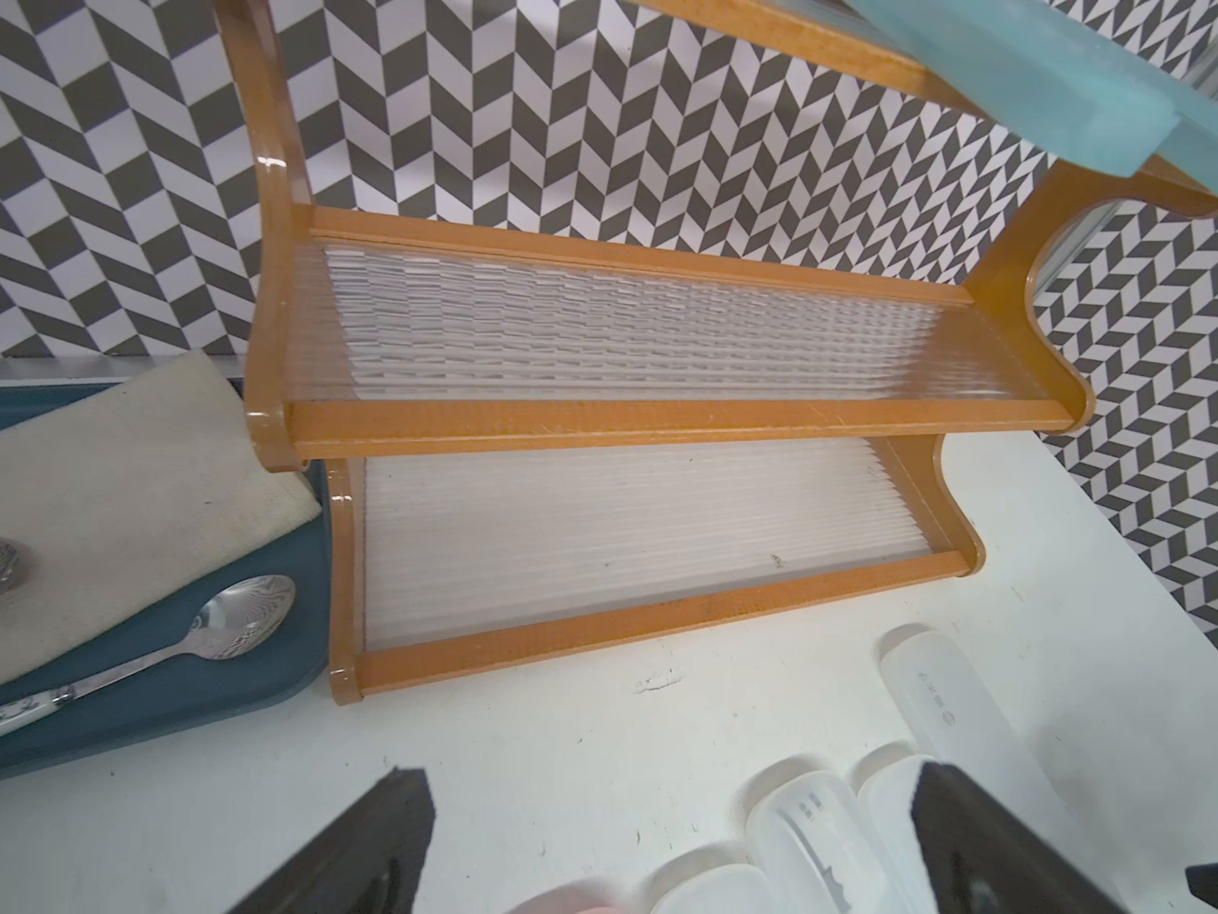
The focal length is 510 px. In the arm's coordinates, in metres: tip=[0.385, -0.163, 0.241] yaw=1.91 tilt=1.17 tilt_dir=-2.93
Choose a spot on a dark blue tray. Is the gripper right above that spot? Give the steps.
Dark blue tray: pixel (189, 697)
Where the gripper would land: (524, 877)
Error right in the image ≈ -0.178 m
Error up in the image ≈ 0.066 m
Image right, in the arm's axes = (cos(yaw), sin(yaw)) = (cos(1.91), sin(1.91)) = (-0.333, 0.943)
Image up, in the arm's axes = (-sin(yaw), cos(yaw)) = (-0.943, -0.333)
Move = error right · image right + error up · image up = -0.178 · (-0.333, 0.943) + 0.066 · (-0.943, -0.333) = (-0.003, -0.190) m
New position = tip + move = (0.385, -0.163) + (-0.003, -0.190) = (0.382, -0.353) m
Distance to move = √((-0.003)² + (-0.190)²) = 0.190 m
Lined up (within 0.02 m)? 0.190 ≥ 0.02, so no
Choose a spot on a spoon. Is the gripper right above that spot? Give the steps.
Spoon: pixel (238, 609)
Where the gripper would land: (524, 877)
Error right in the image ≈ -0.167 m
Error up in the image ≈ 0.103 m
Image right, in the arm's axes = (cos(yaw), sin(yaw)) = (cos(1.91), sin(1.91)) = (-0.333, 0.943)
Image up, in the arm's axes = (-sin(yaw), cos(yaw)) = (-0.943, -0.333)
Move = error right · image right + error up · image up = -0.167 · (-0.333, 0.943) + 0.103 · (-0.943, -0.333) = (-0.042, -0.192) m
New position = tip + move = (0.385, -0.163) + (-0.042, -0.192) = (0.343, -0.355) m
Distance to move = √((-0.042)² + (-0.192)²) = 0.197 m
Lined up (within 0.02 m)? 0.197 ≥ 0.02, so no
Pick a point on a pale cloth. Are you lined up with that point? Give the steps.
Pale cloth: pixel (71, 491)
Where the gripper would land: (524, 877)
Error right in the image ≈ -0.272 m
Error up in the image ≈ 0.158 m
Image right, in the arm's axes = (cos(yaw), sin(yaw)) = (cos(1.91), sin(1.91)) = (-0.333, 0.943)
Image up, in the arm's axes = (-sin(yaw), cos(yaw)) = (-0.943, -0.333)
Move = error right · image right + error up · image up = -0.272 · (-0.333, 0.943) + 0.158 · (-0.943, -0.333) = (-0.058, -0.309) m
New position = tip + move = (0.385, -0.163) + (-0.058, -0.309) = (0.327, -0.472) m
Distance to move = √((-0.058)² + (-0.309)²) = 0.314 m
Lined up (within 0.02 m)? 0.314 ≥ 0.02, so no
